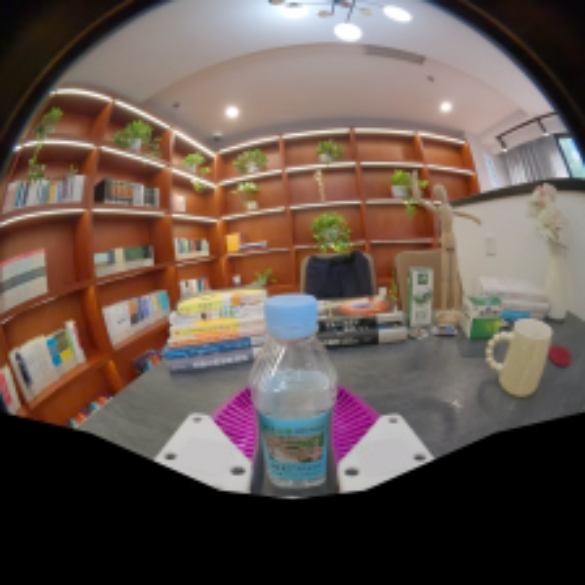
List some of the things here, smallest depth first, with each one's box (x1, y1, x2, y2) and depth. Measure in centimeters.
1. book: [162, 337, 266, 360]; 38.2 cm
2. book: [165, 347, 261, 373]; 40.1 cm
3. book: [316, 326, 407, 347]; 40.6 cm
4. green and white box: [407, 266, 434, 326]; 44.1 cm
5. wooden mannequin figure: [413, 172, 481, 326]; 45.6 cm
6. chair: [394, 248, 441, 311]; 99.6 cm
7. chair: [300, 251, 376, 298]; 100.6 cm
8. green potted plant: [316, 138, 342, 165]; 207.1 cm
9. green potted plant: [232, 149, 266, 172]; 219.9 cm
10. green potted plant: [311, 214, 350, 253]; 221.5 cm
11. green potted plant: [232, 183, 259, 212]; 236.2 cm
12. green potted plant: [251, 269, 277, 287]; 261.5 cm

